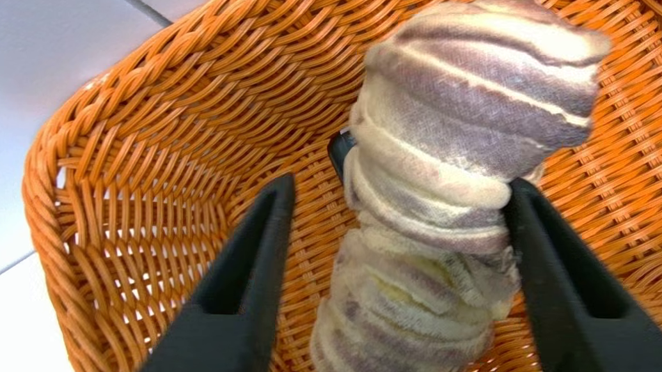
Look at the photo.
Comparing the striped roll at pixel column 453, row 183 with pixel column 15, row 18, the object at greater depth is pixel column 15, row 18.
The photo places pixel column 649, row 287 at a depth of 0.149 metres.
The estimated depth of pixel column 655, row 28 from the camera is 0.173 metres.
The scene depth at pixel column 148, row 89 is 0.169 metres.
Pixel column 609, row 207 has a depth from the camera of 0.173 metres.
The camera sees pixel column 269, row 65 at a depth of 0.177 metres.
